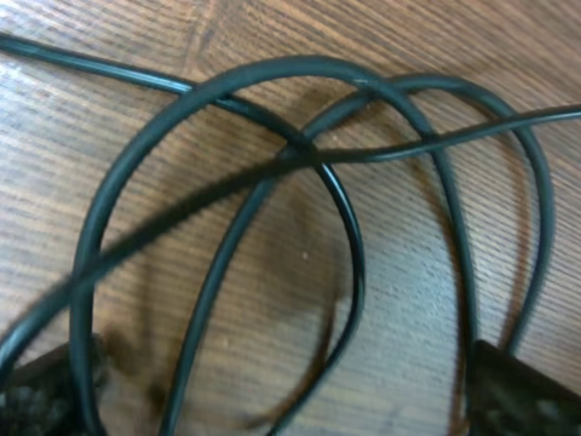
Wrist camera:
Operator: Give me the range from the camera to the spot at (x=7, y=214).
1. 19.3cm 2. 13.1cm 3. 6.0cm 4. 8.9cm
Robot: 4
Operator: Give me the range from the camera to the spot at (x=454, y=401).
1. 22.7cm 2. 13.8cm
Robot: 2
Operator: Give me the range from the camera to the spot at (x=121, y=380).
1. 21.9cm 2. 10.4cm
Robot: 2
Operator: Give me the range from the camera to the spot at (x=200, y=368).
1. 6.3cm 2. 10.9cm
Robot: 2
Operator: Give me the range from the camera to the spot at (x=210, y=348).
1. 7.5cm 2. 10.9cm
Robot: 2
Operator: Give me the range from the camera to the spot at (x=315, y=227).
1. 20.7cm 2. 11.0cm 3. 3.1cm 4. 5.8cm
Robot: 2
